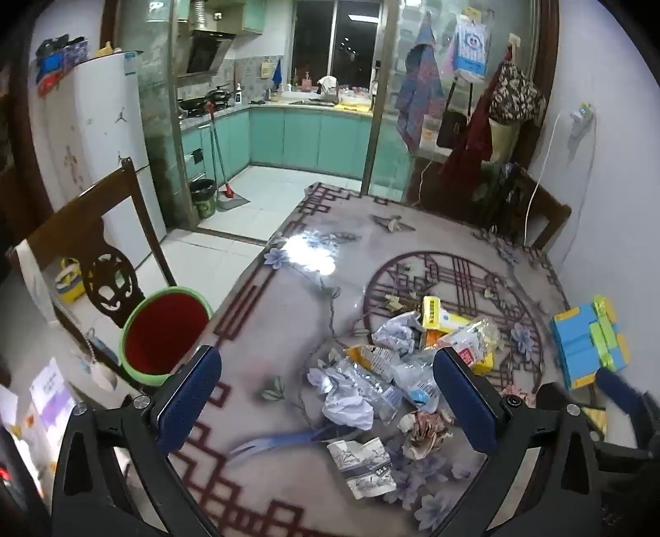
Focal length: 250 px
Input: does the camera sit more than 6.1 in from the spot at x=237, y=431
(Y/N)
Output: Y
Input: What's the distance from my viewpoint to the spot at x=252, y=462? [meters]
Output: Approximately 0.249 m
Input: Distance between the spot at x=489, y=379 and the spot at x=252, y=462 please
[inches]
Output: Approximately 16.0 in
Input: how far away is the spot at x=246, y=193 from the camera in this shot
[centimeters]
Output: Approximately 225.9 cm
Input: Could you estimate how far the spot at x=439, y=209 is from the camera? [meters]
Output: Approximately 1.197 m
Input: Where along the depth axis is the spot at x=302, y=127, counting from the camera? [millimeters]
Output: Approximately 2398 mm
